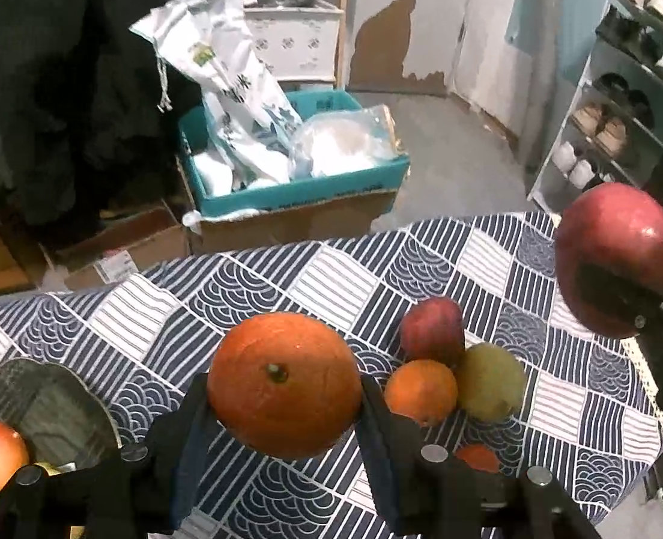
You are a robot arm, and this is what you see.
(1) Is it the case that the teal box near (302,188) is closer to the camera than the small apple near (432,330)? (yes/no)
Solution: no
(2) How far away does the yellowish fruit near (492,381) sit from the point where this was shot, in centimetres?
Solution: 29.4 cm
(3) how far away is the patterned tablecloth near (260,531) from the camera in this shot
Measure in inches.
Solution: 8.8 in
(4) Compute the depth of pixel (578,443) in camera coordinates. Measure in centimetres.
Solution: 30.9 cm
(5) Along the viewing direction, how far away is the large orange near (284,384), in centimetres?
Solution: 8.8 cm
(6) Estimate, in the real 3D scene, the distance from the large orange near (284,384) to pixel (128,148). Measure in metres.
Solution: 0.611 m
